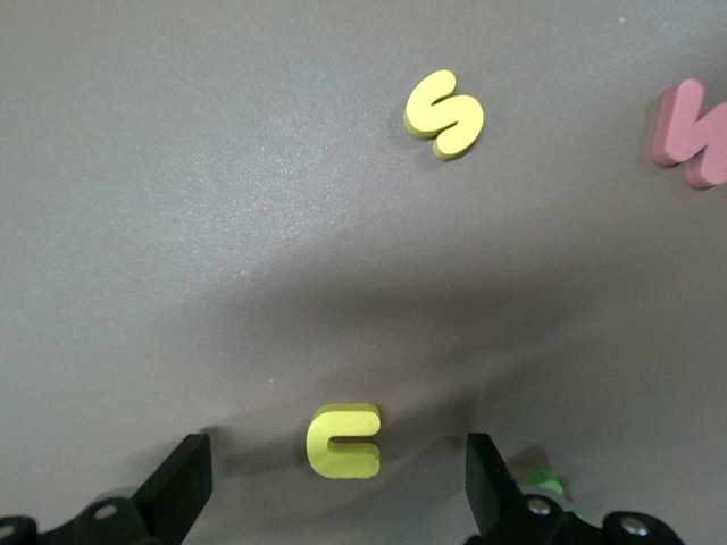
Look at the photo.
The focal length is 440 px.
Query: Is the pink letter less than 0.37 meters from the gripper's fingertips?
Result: Yes.
